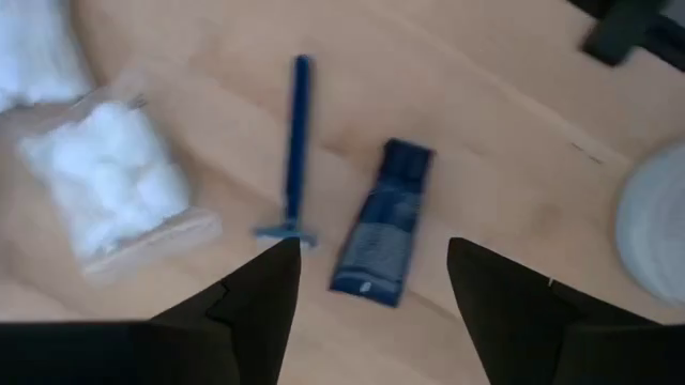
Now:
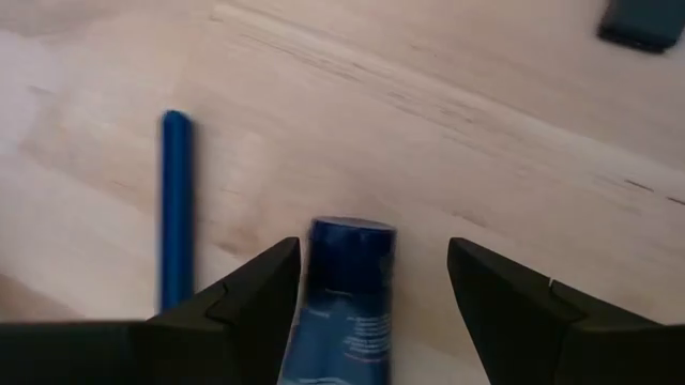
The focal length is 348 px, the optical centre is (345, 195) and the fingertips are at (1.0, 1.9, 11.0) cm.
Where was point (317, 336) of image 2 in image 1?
[383, 200]
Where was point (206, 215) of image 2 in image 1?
[316, 127]
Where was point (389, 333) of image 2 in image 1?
[420, 206]
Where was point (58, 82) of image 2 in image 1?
[216, 21]
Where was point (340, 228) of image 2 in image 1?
[403, 145]
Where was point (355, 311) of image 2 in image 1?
[407, 190]
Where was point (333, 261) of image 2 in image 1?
[396, 162]
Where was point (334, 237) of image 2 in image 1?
[399, 150]
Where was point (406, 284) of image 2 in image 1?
[430, 183]
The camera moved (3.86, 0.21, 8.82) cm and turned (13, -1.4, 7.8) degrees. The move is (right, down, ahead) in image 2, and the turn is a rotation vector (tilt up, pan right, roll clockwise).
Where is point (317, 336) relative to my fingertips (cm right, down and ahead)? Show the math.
In image 1: (383, 200)
Lens distortion: small
With the camera's turn undone = (383, 200) rotated by (-13, 1.4, -7.8) degrees = (399, 274)
Shift in x = 399 − 317 = 82 px
Pixels from centre = 399 − 345 = 54 px
Depth = (focal length × move right − pixels from centre × move ahead) ÷ shift = (348 × 3.86 − 54 × 8.82) ÷ 82 = (1343.28 − 476.28) ÷ 82 = 867 ÷ 82 = 10.6 cm
Right of the camera = (x − centre x) × depth ÷ focal length = (317 − 345) × 10.6 ÷ 348 = -0.9 cm
Down from the camera = (y − centre y) × depth ÷ focal length = (336 − 195) × 10.6 ÷ 348 = 4.3 cm
From the fingertips = (right, down, depth) − fingertips = (-0.9, 4.3, 10.6) − (1.0, 1.9, 11.0) = (-1.9, 2.4, -0.4) cm
Would closing now pinch that exact spot? no
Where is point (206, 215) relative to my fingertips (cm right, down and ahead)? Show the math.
In image 1: (316, 127)
Lens distortion: small
With the camera's turn undone = (316, 127) rotated by (-13, 1.4, -7.8) degrees = (322, 211)
Shift in x = 322 − 206 = 116 px
Pixels from centre = 322 − 345 = -23 px
Depth = (focal length × move right − pixels from centre × move ahead) ÷ shift = (348 × 3.86 − (-23) × 8.82) ÷ 116 = (1343.28 − (-202.86)) ÷ 116 = 1546.14 ÷ 116 = 13.3 cm
Right of the camera = (x − centre x) × depth ÷ focal length = (206 − 345) × 13.3 ÷ 348 = -5.3 cm
Down from the camera = (y − centre y) × depth ÷ focal length = (215 − 195) × 13.3 ÷ 348 = 0.8 cm
From the fingertips = (right, down, depth) − fingertips = (-5.3, 0.8, 13.3) − (1.0, 1.9, 11.0) = (-6.3, -1.1, 2.3) cm
Would closing now pinch that exact spot? no
